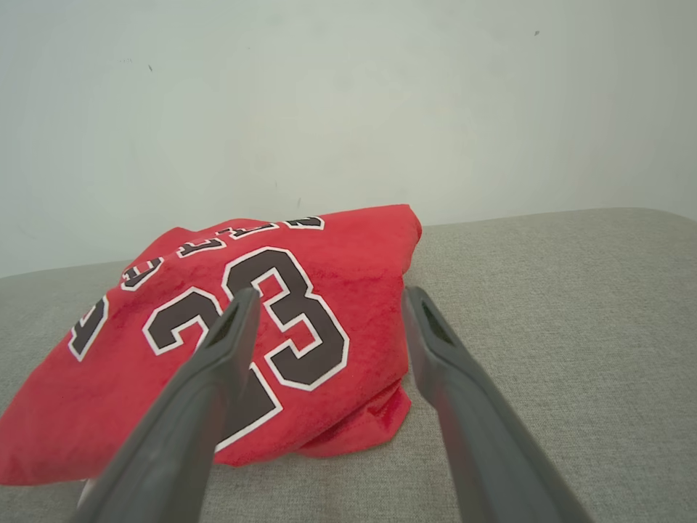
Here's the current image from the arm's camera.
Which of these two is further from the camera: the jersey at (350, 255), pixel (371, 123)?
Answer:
pixel (371, 123)
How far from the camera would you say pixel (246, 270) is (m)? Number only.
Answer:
0.200
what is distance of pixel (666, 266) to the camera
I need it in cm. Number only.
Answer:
30.5
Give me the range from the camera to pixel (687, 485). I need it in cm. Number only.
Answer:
15.1
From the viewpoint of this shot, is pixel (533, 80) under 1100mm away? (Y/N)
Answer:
Y
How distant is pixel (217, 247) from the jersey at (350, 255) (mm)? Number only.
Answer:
80
